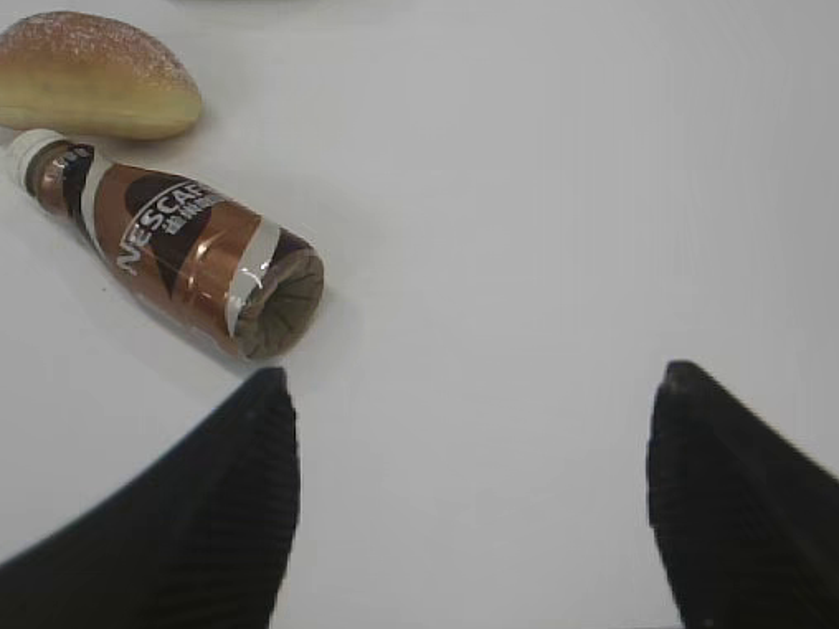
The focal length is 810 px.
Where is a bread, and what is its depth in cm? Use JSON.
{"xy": [63, 71], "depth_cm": 40.0}
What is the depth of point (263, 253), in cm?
32.9
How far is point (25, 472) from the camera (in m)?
0.33
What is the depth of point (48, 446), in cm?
33.7
